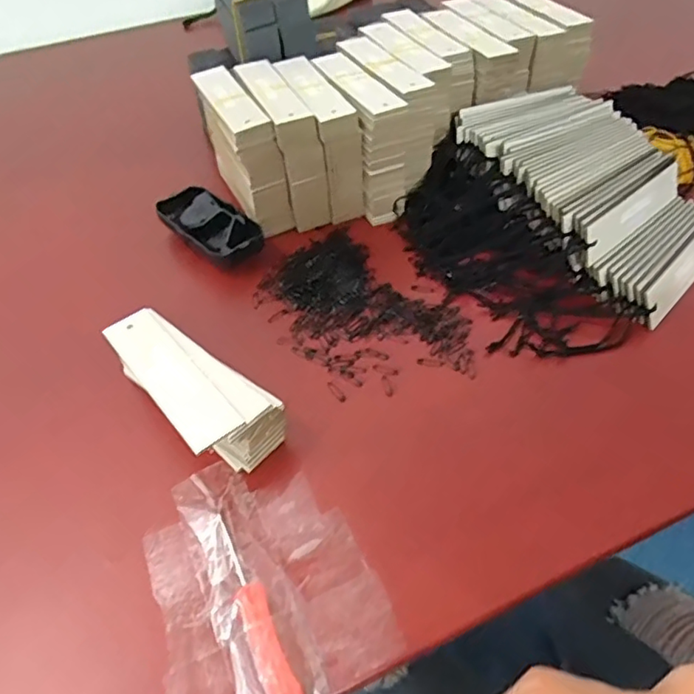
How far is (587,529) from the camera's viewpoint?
0.340 m

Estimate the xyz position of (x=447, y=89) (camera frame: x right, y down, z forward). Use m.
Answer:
(0.091, -0.231, 0.523)

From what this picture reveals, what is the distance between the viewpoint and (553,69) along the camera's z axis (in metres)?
0.574

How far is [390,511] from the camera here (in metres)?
0.347

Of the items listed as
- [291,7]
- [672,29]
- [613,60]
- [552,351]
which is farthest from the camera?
[613,60]

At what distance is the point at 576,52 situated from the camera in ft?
1.880

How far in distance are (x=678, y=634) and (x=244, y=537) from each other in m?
0.429

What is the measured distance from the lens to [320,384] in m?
0.408

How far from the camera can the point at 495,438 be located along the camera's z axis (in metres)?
0.382

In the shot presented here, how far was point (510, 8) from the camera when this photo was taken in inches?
23.67

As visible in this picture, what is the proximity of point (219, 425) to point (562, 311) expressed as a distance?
0.271m

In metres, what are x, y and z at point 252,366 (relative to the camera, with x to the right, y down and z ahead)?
(-0.070, 0.014, 0.427)

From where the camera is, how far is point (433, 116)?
509 millimetres

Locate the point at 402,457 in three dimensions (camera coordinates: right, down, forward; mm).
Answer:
(36, 70, 371)

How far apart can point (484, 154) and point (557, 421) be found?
25.6 centimetres

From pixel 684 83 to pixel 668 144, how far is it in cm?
13.2

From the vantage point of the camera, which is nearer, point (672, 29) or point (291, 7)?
point (291, 7)

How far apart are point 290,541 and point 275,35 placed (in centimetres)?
45.2

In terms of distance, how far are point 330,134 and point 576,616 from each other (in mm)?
552

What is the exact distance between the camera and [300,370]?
1.372 ft

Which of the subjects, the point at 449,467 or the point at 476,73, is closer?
the point at 449,467

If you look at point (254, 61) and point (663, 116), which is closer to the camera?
point (254, 61)

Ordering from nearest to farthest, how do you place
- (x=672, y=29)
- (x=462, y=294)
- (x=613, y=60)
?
1. (x=462, y=294)
2. (x=672, y=29)
3. (x=613, y=60)
